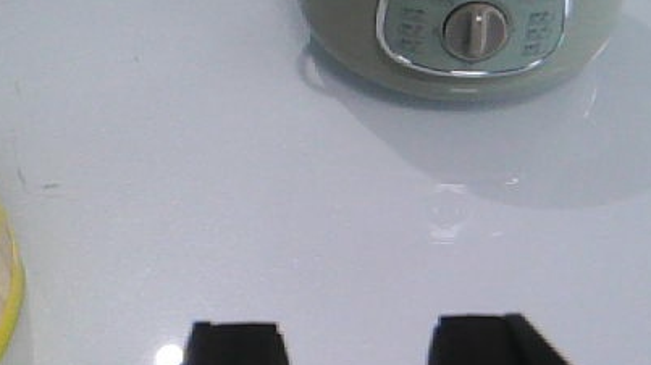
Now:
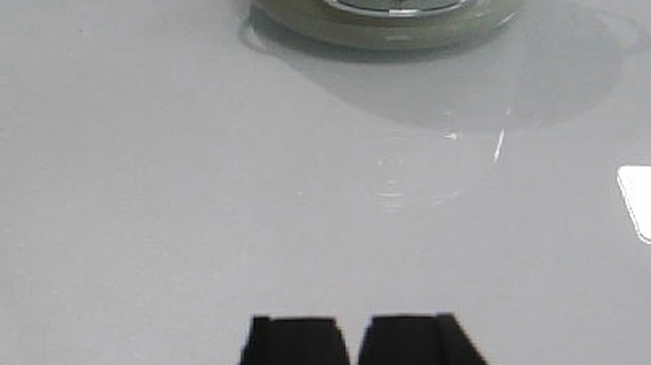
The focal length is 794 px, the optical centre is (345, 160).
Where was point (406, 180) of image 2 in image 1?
[465, 270]
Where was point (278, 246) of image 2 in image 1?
[332, 349]
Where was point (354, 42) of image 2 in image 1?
[418, 94]
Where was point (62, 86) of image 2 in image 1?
[118, 129]
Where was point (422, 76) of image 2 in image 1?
[487, 130]
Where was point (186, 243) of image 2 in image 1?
hidden
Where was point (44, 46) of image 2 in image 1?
[100, 76]
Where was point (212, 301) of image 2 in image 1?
out of view
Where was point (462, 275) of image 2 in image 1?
out of view
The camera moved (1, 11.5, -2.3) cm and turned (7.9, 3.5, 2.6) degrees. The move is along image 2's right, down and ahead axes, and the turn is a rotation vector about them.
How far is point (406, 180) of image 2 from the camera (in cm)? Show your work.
In image 1: (465, 270)
Lens distortion: small
With the camera's turn undone = (465, 270) rotated by (-7.9, -3.5, -2.6) degrees = (426, 379)
Disparity in y = 379 - 180 = 199 px
Pixels from centre = 379 - 160 = 219 px
Depth = (focal length * move down - pixels from centre * move ahead) / disparity = (794 * 11.5 - 219 * (-2.3)) / 199 = (9131 - (-503.7)) / 199 = 9634.7 / 199 = 48.4 cm
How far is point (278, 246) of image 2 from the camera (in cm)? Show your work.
In image 1: (332, 349)
Lens distortion: small
With the camera's turn undone = (332, 349) rotated by (-7.9, -3.5, -2.6) degrees = (293, 472)
Disparity in y = 472 - 246 = 226 px
Pixels from centre = 472 - 160 = 312 px
Depth = (focal length * move down - pixels from centre * move ahead) / disparity = (794 * 11.5 - 312 * (-2.3)) / 226 = (9131 - (-717.6)) / 226 = 9848.6 / 226 = 43.6 cm
